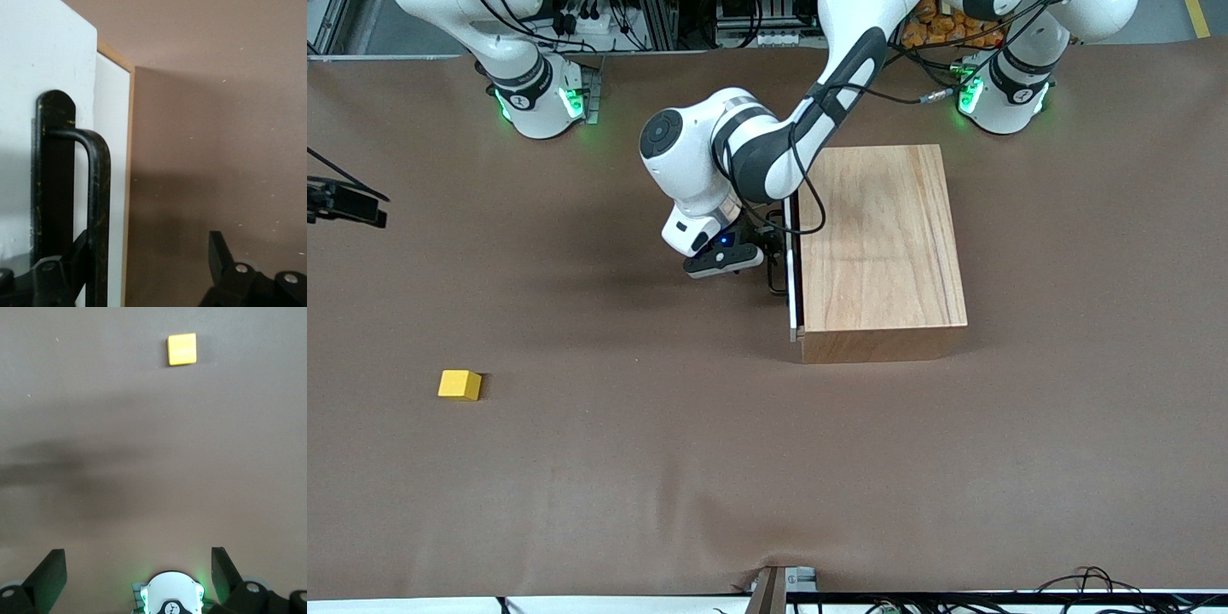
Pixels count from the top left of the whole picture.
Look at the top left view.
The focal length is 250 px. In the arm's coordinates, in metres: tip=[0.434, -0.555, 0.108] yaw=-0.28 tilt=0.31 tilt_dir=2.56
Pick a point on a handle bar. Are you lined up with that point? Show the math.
Handle bar: pixel (99, 192)
Where the gripper would land: (190, 211)
Offset right in the picture ~ -0.011 m
Offset up in the picture ~ 0.044 m
Picture right, in the arm's axes = (cos(yaw), sin(yaw)) = (cos(-0.28), sin(-0.28)) = (0.961, -0.276)
Picture up, in the arm's axes = (-sin(yaw), cos(yaw)) = (0.276, 0.961)
Move = offset right * picture right + offset up * picture up = -0.011 * (0.961, -0.276) + 0.044 * (0.276, 0.961) = (0.002, 0.045) m
Target = tip + move = (0.434, -0.555) + (0.002, 0.045) = (0.436, -0.510) m
Distance to move = sqrt(0.002**2 + 0.045**2) = 0.045 m
Lined up (within 0.02 m)? 0.045 >= 0.02, so no
